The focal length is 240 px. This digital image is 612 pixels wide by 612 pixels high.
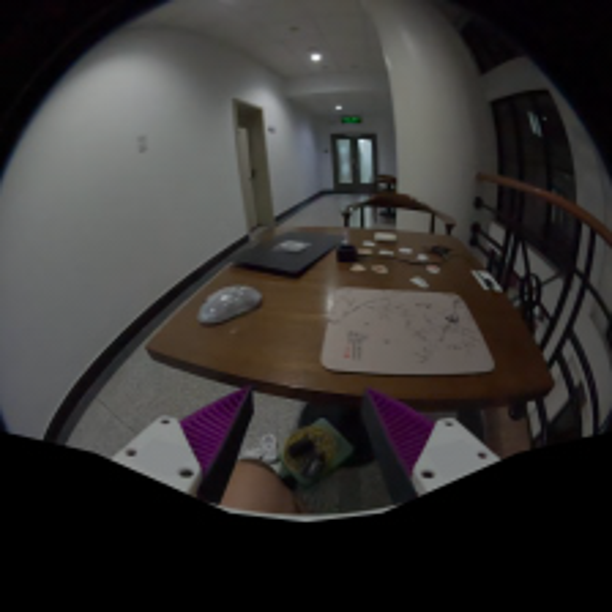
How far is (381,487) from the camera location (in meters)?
0.696

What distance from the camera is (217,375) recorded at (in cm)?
31.3

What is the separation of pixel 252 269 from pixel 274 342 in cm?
29.7

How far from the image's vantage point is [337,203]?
537.2 cm

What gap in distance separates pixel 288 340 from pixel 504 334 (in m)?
0.377

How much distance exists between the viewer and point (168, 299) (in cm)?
196.2

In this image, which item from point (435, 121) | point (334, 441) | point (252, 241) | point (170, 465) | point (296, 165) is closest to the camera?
point (170, 465)

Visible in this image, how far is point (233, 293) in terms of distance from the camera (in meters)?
0.435

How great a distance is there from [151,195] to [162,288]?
0.845 meters

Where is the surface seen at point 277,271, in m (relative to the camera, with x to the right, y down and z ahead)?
(-0.069, -0.079, 0.558)

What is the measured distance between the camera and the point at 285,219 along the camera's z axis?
425.7cm

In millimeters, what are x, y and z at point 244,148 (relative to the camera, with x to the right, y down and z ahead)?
(-944, -2381, 2985)

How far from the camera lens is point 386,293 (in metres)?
0.444

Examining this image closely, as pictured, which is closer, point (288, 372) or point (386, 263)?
point (288, 372)

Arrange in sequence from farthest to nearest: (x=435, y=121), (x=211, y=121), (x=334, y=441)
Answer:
(x=211, y=121) → (x=435, y=121) → (x=334, y=441)

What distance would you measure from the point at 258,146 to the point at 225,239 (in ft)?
5.834

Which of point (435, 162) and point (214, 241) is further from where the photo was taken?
point (214, 241)

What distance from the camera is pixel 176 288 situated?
6.734 ft

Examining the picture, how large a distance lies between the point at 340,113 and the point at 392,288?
7.031m

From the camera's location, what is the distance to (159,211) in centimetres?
166.5

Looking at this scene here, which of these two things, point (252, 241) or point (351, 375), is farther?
point (252, 241)

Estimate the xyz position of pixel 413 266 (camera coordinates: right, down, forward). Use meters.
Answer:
(0.265, -0.096, 0.545)

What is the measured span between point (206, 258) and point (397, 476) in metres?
2.686
